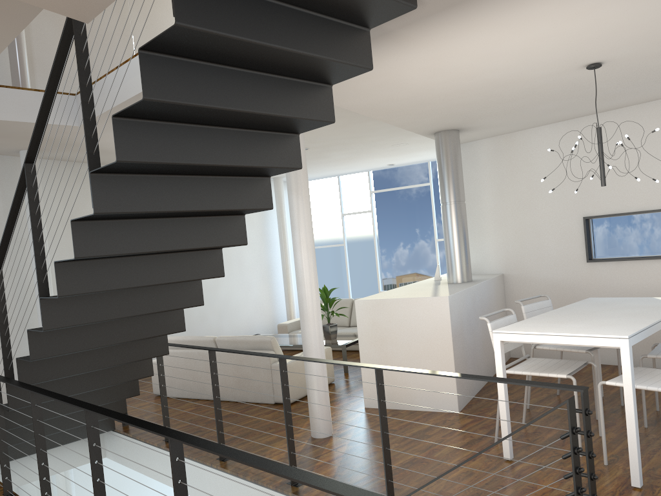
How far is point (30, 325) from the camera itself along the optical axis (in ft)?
17.7

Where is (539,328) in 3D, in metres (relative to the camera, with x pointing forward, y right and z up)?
(3.09, 1.13, -0.35)

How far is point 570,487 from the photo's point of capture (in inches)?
110

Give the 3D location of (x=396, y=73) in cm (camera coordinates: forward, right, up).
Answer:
(319, 37, 105)

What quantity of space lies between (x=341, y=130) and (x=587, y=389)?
4.15 meters

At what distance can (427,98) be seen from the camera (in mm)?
3827

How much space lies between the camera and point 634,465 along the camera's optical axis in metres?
2.70

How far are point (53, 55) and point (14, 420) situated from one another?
3.92 meters

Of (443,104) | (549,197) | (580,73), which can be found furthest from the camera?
(549,197)

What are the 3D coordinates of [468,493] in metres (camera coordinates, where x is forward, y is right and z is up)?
(2.83, 0.68, -1.14)

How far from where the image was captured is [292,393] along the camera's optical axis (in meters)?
4.76

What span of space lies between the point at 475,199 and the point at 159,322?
3595 mm

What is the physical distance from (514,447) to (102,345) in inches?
96.5

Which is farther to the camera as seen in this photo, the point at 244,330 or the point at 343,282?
the point at 343,282

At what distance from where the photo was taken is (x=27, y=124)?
4308 millimetres

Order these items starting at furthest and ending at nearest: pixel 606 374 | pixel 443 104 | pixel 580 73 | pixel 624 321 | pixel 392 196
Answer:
pixel 392 196
pixel 606 374
pixel 443 104
pixel 580 73
pixel 624 321

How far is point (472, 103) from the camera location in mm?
4106

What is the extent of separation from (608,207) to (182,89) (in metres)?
4.14

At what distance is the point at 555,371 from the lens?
327 cm

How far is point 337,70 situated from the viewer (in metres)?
2.34

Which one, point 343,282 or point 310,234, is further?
point 343,282

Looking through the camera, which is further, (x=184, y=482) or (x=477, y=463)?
(x=477, y=463)

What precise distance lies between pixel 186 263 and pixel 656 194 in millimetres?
3830
